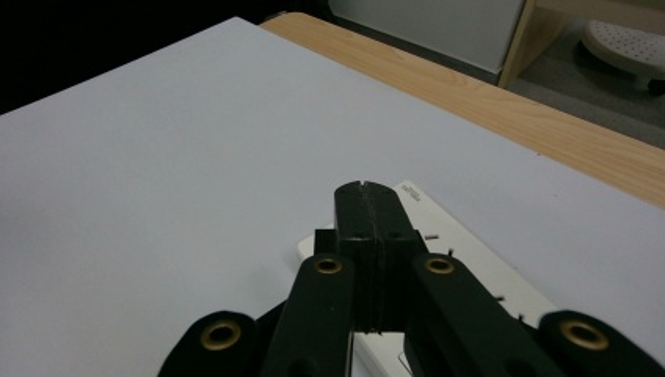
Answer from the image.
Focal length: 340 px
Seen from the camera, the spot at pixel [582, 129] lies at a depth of 30.9 cm.
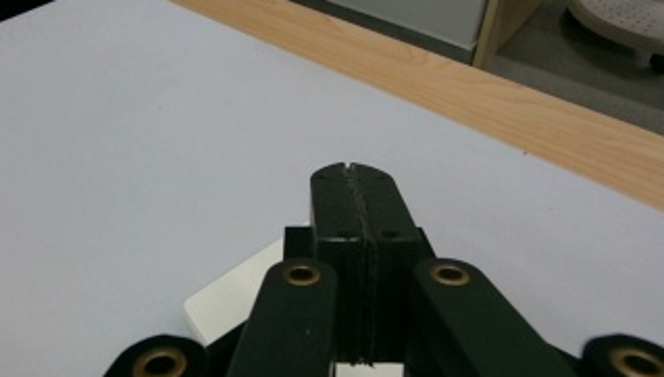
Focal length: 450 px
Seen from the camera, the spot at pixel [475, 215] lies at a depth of 23.1 cm.
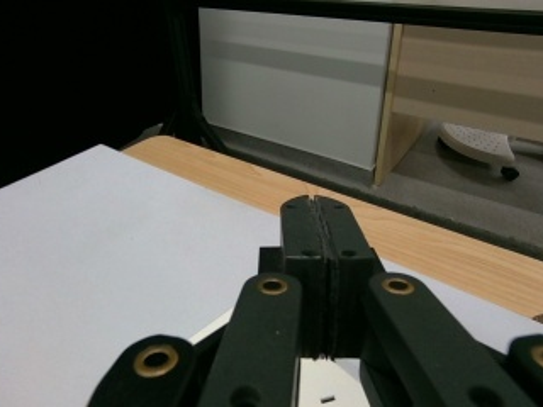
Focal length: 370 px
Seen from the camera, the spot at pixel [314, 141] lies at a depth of 160.1 cm.
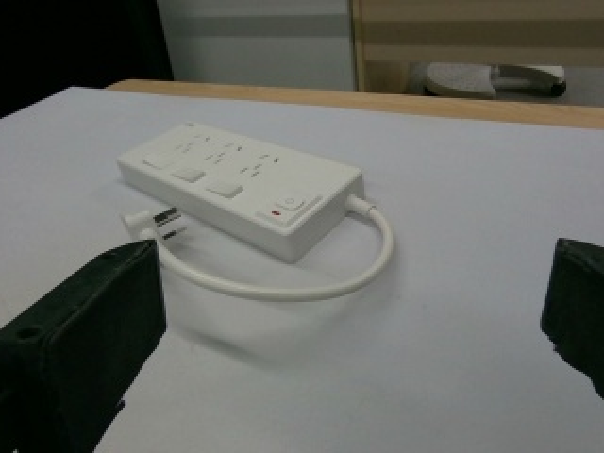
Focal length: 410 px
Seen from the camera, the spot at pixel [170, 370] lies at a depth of 21.6 cm.
